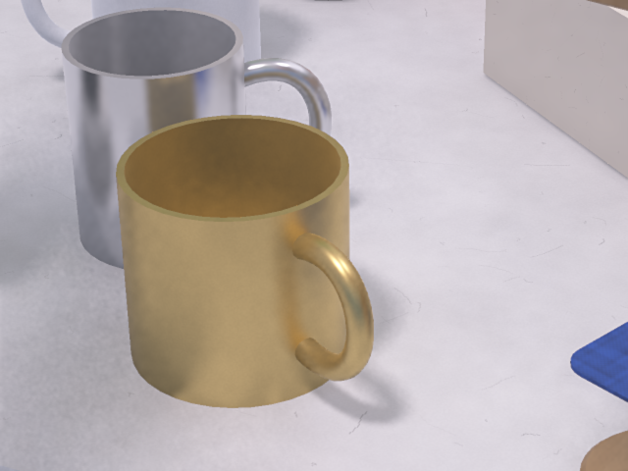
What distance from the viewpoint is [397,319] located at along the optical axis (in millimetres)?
671

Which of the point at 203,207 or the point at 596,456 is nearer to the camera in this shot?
the point at 596,456

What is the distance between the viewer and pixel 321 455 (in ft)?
1.948

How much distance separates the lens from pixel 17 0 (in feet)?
3.209

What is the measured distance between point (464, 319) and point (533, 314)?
0.028 meters

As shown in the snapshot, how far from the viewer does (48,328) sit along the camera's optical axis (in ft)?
2.197

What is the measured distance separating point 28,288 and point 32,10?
0.656ft

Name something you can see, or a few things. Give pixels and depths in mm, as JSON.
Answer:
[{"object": "mug", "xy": [240, 275], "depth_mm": 592}]

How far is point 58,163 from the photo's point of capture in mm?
795

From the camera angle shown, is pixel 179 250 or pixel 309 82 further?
pixel 309 82

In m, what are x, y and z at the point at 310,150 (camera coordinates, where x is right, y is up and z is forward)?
(-0.001, 0.033, 0.646)

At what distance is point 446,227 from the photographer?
736 millimetres

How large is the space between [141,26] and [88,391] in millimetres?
178

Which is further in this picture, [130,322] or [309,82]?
[309,82]

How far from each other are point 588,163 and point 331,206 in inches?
8.82

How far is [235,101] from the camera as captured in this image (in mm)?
691

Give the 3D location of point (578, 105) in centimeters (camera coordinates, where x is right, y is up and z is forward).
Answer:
(12.5, 6.2, 79.4)

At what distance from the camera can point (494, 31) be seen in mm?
853
